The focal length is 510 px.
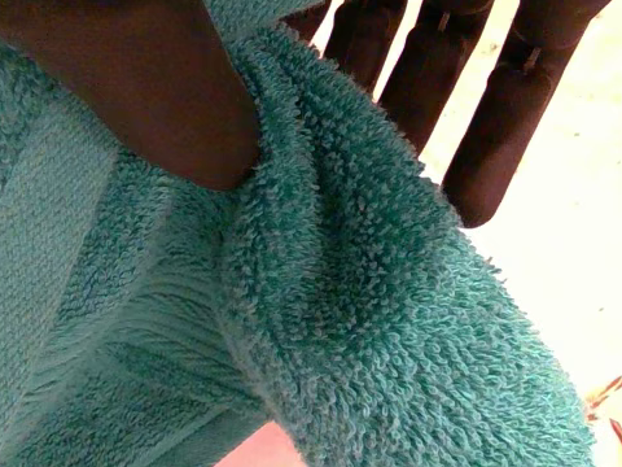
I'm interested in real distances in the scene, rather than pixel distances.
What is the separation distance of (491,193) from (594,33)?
506mm

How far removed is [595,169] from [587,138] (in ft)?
0.117

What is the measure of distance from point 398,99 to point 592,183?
1.631 ft

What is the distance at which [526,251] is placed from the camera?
0.615 metres

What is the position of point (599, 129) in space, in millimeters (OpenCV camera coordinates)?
(315, -114, 551)

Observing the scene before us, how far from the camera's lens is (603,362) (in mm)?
522

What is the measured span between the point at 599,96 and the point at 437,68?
489 mm

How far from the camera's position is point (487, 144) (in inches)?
5.51

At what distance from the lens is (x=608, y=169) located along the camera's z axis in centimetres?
55.3

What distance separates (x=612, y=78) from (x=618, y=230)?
0.165 meters

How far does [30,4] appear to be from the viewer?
6.2 cm

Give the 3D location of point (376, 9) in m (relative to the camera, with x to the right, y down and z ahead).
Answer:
(0.020, -0.068, 0.153)

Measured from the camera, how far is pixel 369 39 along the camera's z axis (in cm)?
15.7

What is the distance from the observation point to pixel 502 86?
5.21 inches

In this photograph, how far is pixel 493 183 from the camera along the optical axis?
145 mm

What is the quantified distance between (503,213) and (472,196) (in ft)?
1.677

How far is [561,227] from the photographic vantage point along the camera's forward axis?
58.9 cm

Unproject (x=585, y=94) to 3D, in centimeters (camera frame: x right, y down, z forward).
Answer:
(30.1, -15.3, 55.1)
